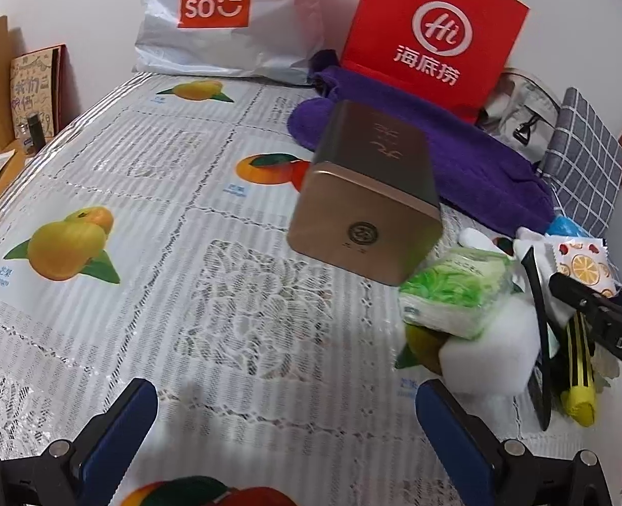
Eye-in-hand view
Can you see whether the point at (490, 246) or the point at (343, 491) is farther from the camera?
The point at (490, 246), it's more distant.
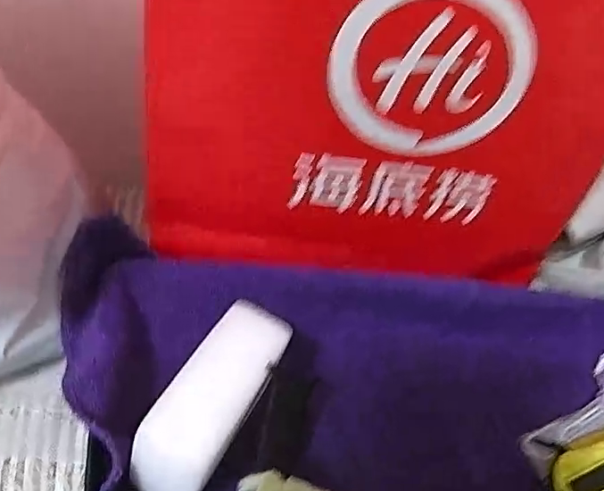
Can you see whether the point at (484, 484) or the point at (383, 4) is farther from the camera?
The point at (484, 484), it's more distant.
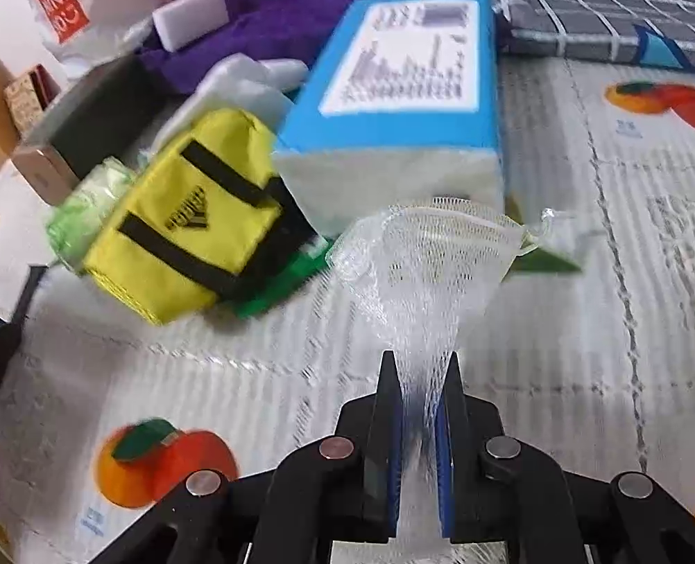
Can you see whether the point at (236, 323) or the point at (632, 380) is farther from the camera?
The point at (236, 323), it's more distant.
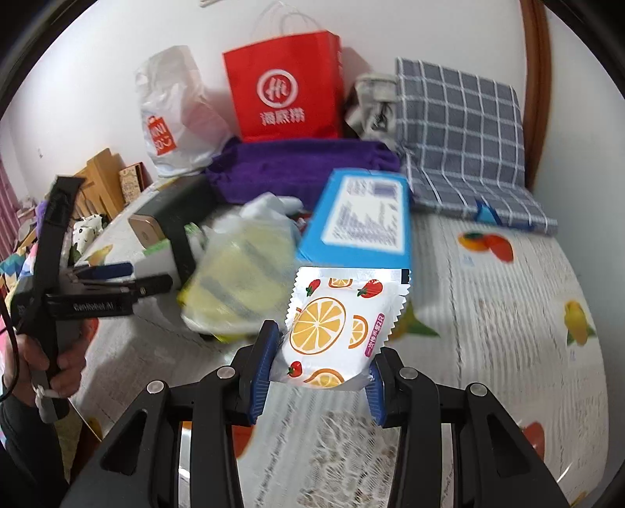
Can you see whether the point at (367, 445) or the point at (310, 106) is farther from the camera?
The point at (310, 106), it's more distant.
